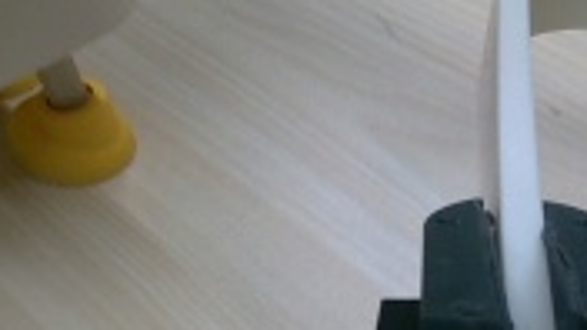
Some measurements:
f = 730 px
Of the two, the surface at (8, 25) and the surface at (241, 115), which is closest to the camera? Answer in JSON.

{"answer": "surface at (8, 25)"}

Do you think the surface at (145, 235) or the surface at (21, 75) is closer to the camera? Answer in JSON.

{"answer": "surface at (21, 75)"}

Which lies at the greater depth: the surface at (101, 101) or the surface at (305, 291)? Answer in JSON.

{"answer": "surface at (101, 101)"}

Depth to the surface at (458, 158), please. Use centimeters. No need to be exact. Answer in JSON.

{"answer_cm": 27}

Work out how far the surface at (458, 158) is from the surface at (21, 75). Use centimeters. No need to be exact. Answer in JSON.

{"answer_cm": 15}

